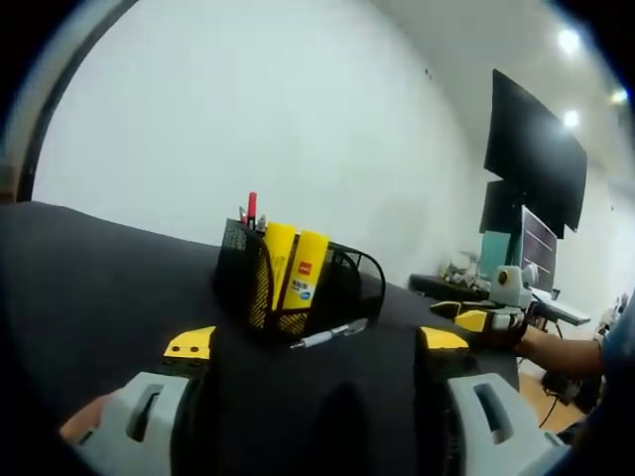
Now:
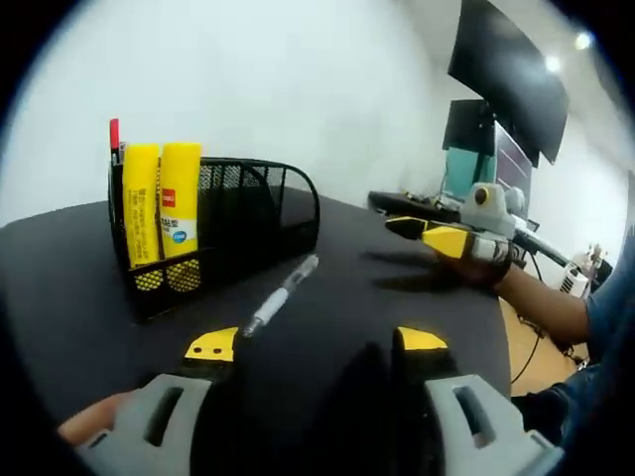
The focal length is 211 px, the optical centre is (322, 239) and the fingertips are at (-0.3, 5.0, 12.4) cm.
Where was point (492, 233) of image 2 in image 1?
[510, 307]
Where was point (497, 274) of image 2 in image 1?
[515, 338]
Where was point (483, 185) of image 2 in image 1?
[505, 268]
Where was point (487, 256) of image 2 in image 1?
[503, 326]
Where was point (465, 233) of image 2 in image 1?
[485, 313]
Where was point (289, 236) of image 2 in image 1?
[363, 307]
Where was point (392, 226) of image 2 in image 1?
[435, 310]
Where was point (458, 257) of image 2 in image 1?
[480, 331]
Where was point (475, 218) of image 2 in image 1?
[498, 296]
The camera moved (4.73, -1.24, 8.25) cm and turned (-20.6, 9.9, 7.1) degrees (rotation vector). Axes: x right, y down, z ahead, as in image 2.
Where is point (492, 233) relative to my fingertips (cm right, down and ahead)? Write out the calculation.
Match in image 1: (510, 307)
Lens distortion: too large to triangulate
Depth ≈ 19.0 cm
Right of the camera ≈ 20.3 cm
Down from the camera ≈ -0.7 cm
Offset = (right, down, depth) - fingertips = (20.3, -0.7, 19.0) - (-0.3, 5.0, 12.4) = (20.6, -5.7, 6.6) cm
Is that point where the fingertips would close? no
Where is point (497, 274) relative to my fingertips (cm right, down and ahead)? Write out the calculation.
Match in image 1: (515, 338)
Lens distortion: too large to triangulate
Depth ≈ 20.9 cm
Right of the camera ≈ 23.8 cm
Down from the camera ≈ 4.7 cm
Offset = (right, down, depth) - fingertips = (23.8, 4.7, 20.9) - (-0.3, 5.0, 12.4) = (24.1, -0.3, 8.5) cm
Is that point where the fingertips would close? no
